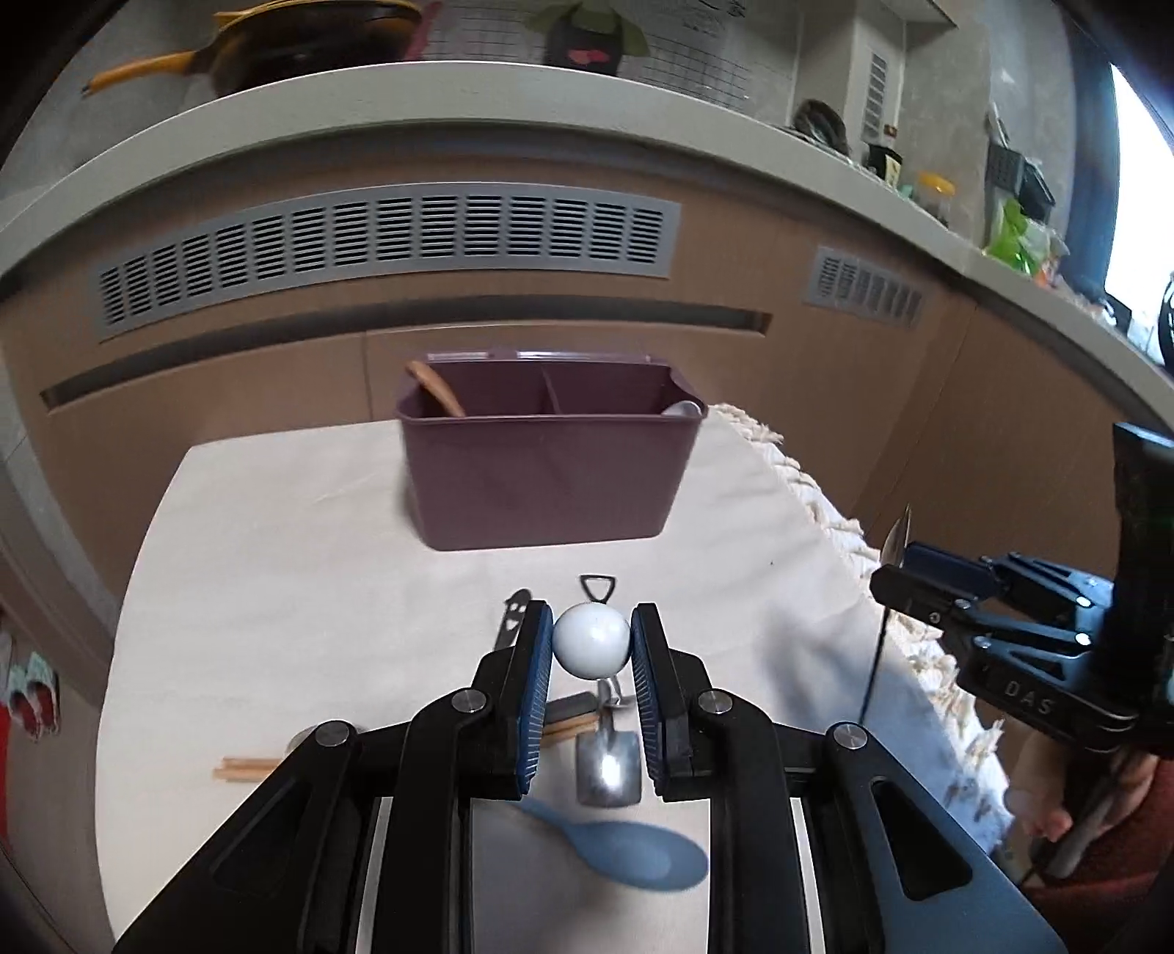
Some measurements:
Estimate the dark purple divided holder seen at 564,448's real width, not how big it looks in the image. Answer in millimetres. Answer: Looks like 174 mm.
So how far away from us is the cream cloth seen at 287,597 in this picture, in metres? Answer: It's roughly 0.239 m from the lens.
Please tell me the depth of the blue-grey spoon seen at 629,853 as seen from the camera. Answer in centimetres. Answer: 16.3 cm or so.
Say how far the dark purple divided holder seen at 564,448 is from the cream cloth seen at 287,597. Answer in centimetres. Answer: Best guess: 20.3 cm.
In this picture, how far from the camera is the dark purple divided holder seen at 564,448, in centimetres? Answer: It's 25.8 cm away.
